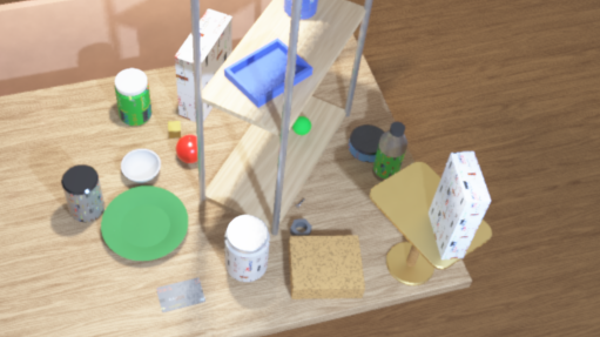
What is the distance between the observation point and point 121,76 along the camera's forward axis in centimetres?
167.8

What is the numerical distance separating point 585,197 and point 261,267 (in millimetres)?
1570

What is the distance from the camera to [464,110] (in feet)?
9.489

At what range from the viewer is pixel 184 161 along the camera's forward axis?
1681 mm

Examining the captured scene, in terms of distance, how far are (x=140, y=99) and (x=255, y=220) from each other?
0.407 metres

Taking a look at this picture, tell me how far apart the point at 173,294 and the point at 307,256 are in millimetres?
270

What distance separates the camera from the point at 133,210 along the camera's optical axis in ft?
5.314

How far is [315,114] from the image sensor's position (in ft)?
5.886

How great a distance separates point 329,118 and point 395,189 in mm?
373

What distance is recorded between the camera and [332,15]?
1.529 meters

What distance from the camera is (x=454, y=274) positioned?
5.250ft

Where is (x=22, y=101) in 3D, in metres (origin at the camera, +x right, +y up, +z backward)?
(-0.639, 0.154, -1.769)

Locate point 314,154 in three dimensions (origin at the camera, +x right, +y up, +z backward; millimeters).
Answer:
(30, 31, -1728)

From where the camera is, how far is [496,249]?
256.5cm
